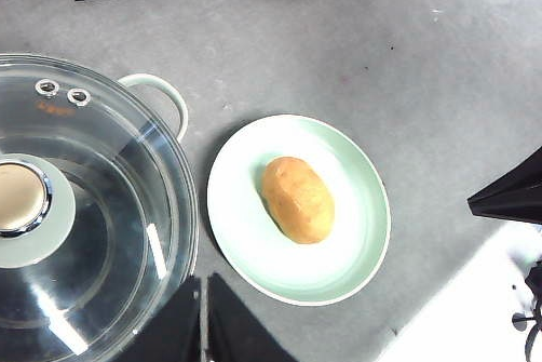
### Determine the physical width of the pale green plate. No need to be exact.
208 millimetres

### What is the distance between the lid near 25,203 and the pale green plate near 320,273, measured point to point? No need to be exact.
339 millimetres

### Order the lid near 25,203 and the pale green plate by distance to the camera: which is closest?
The lid

